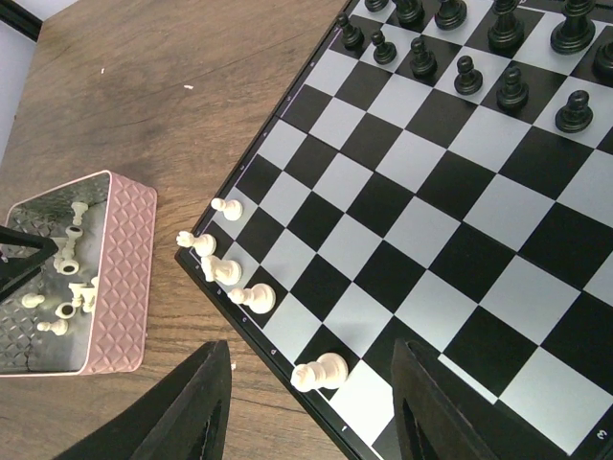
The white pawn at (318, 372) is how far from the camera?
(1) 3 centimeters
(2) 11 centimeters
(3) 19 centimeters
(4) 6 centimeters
(3)
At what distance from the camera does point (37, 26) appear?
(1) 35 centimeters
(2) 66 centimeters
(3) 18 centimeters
(2)
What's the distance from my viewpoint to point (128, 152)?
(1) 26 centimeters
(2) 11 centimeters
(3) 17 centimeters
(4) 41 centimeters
(4)
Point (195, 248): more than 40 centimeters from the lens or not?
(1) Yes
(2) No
(2)
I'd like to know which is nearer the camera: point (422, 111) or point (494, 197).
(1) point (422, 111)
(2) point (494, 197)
(2)
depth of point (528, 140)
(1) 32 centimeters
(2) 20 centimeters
(2)
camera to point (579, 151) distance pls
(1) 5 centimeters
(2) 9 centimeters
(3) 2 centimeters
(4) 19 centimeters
(4)
